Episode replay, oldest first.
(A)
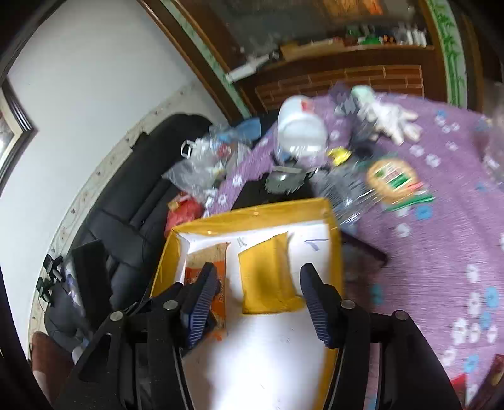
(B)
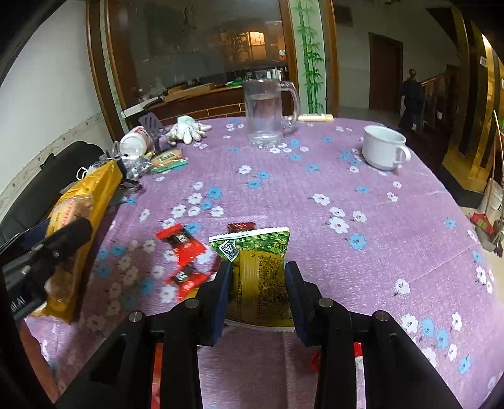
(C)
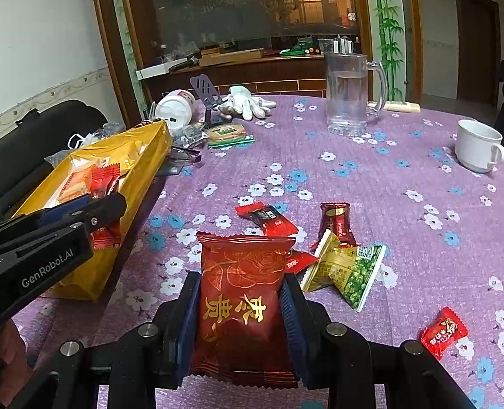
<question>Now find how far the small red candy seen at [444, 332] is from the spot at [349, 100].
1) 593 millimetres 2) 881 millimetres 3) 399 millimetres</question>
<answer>3</answer>
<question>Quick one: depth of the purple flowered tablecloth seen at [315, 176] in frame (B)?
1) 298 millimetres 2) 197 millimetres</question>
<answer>1</answer>
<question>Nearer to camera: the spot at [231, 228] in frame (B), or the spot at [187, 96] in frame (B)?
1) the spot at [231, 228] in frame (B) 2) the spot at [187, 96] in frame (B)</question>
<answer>1</answer>
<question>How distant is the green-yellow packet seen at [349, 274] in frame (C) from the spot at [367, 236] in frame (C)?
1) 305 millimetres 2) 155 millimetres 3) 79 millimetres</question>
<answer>3</answer>
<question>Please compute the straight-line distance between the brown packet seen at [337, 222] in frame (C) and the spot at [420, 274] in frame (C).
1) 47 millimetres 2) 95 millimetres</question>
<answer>2</answer>
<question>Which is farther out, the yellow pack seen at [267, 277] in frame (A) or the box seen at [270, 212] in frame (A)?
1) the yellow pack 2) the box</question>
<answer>2</answer>
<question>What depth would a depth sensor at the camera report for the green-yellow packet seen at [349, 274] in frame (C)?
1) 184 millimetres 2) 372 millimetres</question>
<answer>1</answer>
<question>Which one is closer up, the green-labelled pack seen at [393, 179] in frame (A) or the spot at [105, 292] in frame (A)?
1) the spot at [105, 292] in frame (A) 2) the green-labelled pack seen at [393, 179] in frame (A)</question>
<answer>1</answer>
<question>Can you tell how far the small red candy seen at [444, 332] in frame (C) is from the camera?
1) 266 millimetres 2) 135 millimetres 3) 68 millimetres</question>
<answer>2</answer>
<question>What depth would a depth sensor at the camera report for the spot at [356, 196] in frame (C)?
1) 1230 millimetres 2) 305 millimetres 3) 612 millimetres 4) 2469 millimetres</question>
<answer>2</answer>
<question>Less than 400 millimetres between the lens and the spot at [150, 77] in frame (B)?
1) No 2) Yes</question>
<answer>1</answer>
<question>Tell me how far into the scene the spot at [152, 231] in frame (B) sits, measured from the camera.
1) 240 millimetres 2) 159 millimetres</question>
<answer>1</answer>
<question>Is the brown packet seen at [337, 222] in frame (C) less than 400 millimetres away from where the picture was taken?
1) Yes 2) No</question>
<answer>1</answer>
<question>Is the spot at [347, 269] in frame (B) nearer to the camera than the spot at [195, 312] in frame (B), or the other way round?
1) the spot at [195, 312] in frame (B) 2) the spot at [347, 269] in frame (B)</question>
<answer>1</answer>
